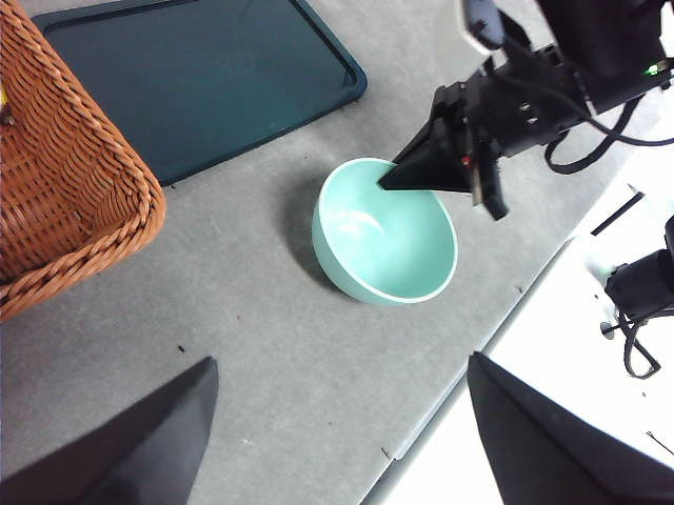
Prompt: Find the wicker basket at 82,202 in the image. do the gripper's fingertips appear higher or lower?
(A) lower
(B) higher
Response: A

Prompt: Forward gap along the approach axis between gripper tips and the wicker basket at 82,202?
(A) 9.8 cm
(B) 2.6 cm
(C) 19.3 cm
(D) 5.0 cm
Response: C

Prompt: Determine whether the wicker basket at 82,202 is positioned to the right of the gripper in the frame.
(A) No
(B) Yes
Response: A

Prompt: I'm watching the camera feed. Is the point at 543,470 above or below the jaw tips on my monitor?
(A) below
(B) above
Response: A

